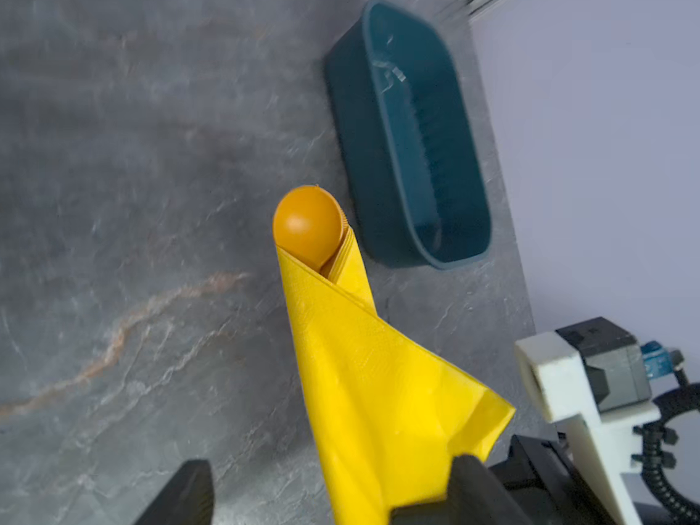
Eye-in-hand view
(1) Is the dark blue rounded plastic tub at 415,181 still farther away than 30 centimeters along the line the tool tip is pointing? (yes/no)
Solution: Yes
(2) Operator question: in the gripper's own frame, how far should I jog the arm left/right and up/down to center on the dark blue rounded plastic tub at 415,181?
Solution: Right 11 centimeters, down 7 centimeters
